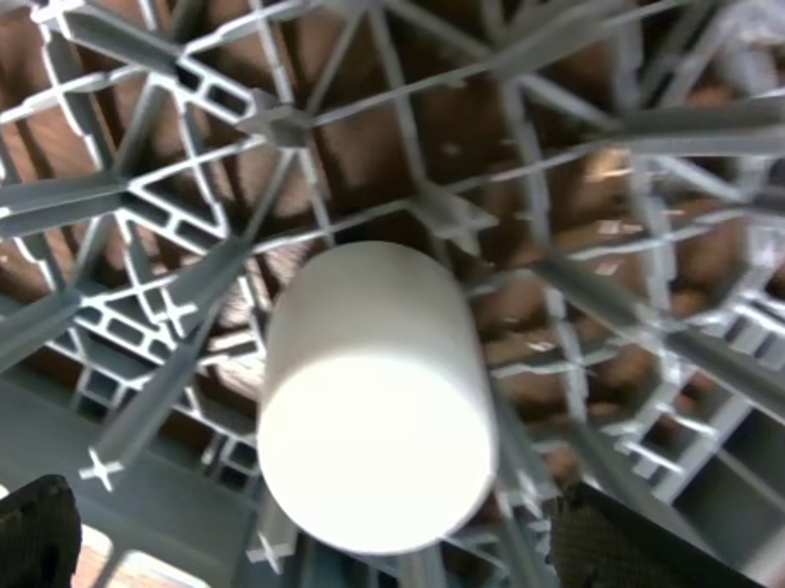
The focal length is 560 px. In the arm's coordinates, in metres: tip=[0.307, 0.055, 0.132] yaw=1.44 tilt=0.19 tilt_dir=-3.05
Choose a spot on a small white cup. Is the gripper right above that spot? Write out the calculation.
Small white cup: at (375, 399)
Where the gripper would land: (318, 415)
Error right in the image ≈ 0.012 m
Error up in the image ≈ 0.005 m
Image right, in the arm's axes = (cos(yaw), sin(yaw)) = (cos(1.44), sin(1.44)) = (0.130, 0.991)
Image up, in the arm's axes = (-sin(yaw), cos(yaw)) = (-0.991, 0.130)
Move = error right · image right + error up · image up = 0.012 · (0.130, 0.991) + 0.005 · (-0.991, 0.130) = (-0.003, 0.013) m
Goal = tip + move = (0.307, 0.055) + (-0.003, 0.013) = (0.304, 0.068) m
Distance to move = √((-0.003)² + 0.013²) = 0.013 m
Lined up (within 0.02 m)? 0.013 < 0.02, so yes
